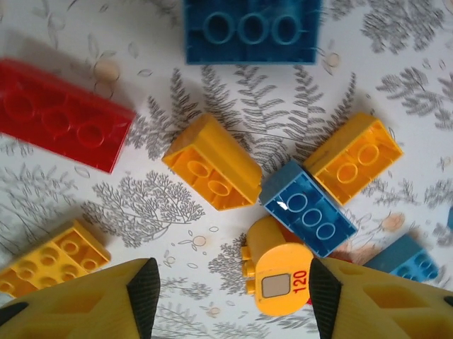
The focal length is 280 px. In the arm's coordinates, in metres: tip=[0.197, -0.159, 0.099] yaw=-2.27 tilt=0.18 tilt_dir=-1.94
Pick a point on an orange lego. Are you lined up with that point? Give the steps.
Orange lego: pixel (205, 155)
Where the gripper would land: (211, 186)
Offset right in the picture ≈ -0.004 m
Offset up in the picture ≈ 0.024 m
Picture right, in the arm's axes = (cos(yaw), sin(yaw)) = (cos(-2.27), sin(-2.27)) = (-0.644, -0.765)
Picture up, in the arm's axes = (-sin(yaw), cos(yaw)) = (0.765, -0.644)
Move = offset right × picture right + offset up × picture up = -0.004 × (-0.644, -0.765) + 0.024 × (0.765, -0.644) = (0.021, -0.012) m
Target = tip + move = (0.197, -0.159) + (0.021, -0.012) = (0.218, -0.171) m
Distance to move = √(0.021² + (-0.012)²) = 0.024 m
Lined up (within 0.02 m)? 0.024 ≥ 0.02, so no
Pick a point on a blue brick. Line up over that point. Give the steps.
Blue brick: pixel (291, 197)
Where the gripper would land: (211, 186)
Offset right in the picture ≈ 0.049 m
Offset up in the picture ≈ -0.013 m
Picture right, in the arm's axes = (cos(yaw), sin(yaw)) = (cos(-2.27), sin(-2.27)) = (-0.644, -0.765)
Picture up, in the arm's axes = (-sin(yaw), cos(yaw)) = (0.765, -0.644)
Move = offset right × picture right + offset up × picture up = 0.049 × (-0.644, -0.765) + (-0.013) × (0.765, -0.644) = (-0.042, -0.029) m
Target = tip + move = (0.197, -0.159) + (-0.042, -0.029) = (0.155, -0.188) m
Distance to move = √((-0.042)² + (-0.029)²) = 0.051 m
Lined up to begin with (within 0.02 m)? 0.051 ≥ 0.02, so no
